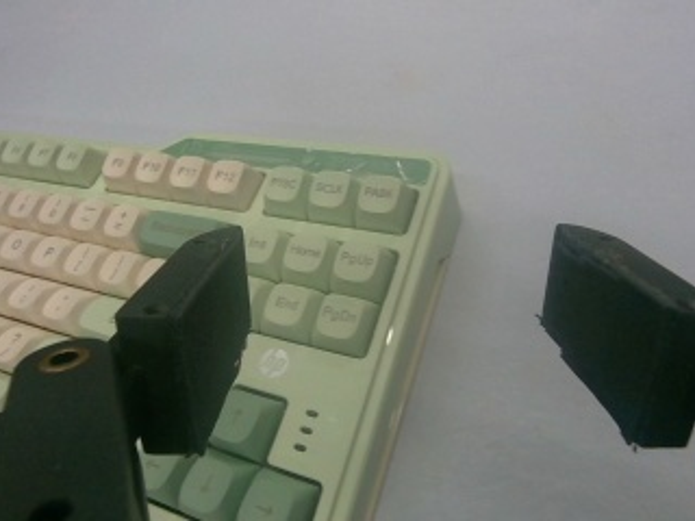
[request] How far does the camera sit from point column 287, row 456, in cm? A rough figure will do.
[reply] It's about 13cm away.
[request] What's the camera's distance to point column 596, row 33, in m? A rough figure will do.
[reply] Maybe 0.25m.
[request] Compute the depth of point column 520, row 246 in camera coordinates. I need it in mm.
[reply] Its depth is about 186mm.
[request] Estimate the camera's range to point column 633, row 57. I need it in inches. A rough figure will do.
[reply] Estimated at 9in.
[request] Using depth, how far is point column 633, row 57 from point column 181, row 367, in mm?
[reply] ~259mm
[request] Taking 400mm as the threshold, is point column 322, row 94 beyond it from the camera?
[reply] No
